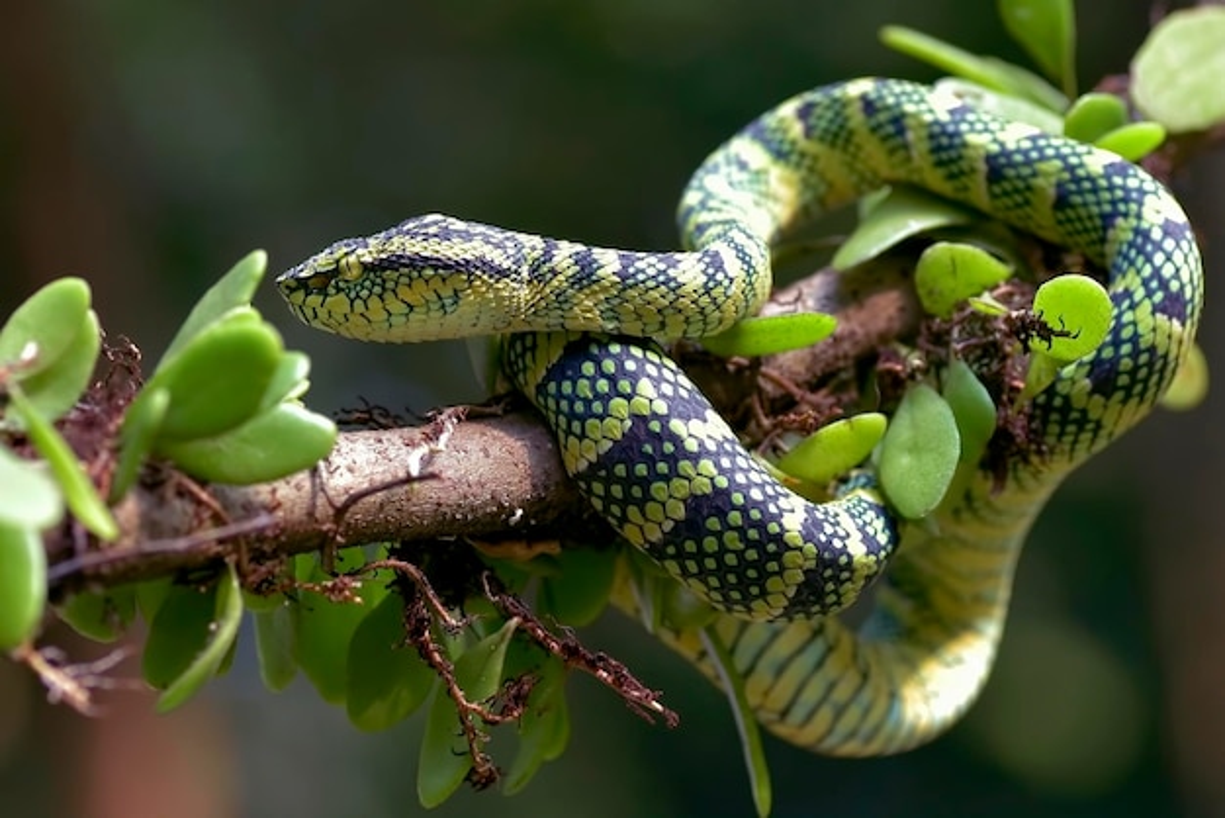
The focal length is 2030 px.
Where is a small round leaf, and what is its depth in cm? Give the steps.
Pixel: (257, 447)
Endpoints: (175, 462), (335, 431)
Span in pixels = sqrt((335 - 175)**2 + (462 - 431)**2) = 163 px
Actual span ~ 2.7 cm
Distance = focal length * actual span / span in pixels = 2030 * 2.7 / 163 = 33.6 cm
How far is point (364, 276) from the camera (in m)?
0.411
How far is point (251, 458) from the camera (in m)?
0.336
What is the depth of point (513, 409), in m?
0.407
